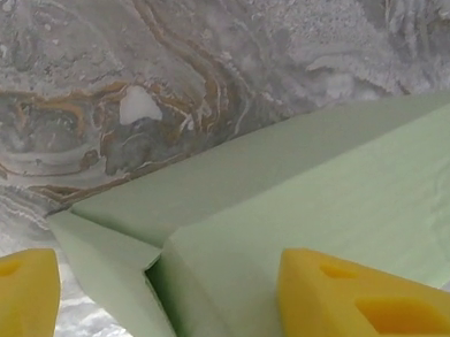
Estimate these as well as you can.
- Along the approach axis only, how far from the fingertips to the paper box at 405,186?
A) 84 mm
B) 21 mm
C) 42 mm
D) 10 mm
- C
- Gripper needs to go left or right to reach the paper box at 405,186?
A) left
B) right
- B
